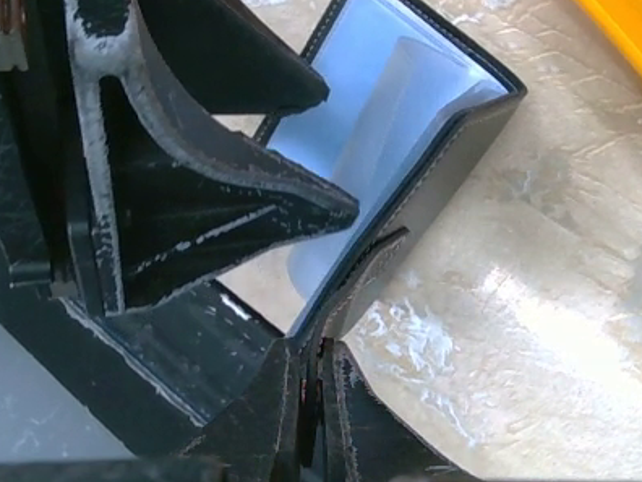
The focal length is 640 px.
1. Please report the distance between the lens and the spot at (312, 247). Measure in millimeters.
The spot at (312, 247) sits about 265 mm away.
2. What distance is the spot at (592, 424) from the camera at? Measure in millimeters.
About 230 mm from the camera.
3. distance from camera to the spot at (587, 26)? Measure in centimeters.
Somewhere near 21.3 cm.
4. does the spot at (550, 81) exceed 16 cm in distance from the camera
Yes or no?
Yes
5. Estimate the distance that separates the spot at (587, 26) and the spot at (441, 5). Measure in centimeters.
Just about 5.1 cm.
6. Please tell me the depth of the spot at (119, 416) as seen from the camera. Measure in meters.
About 0.333 m.
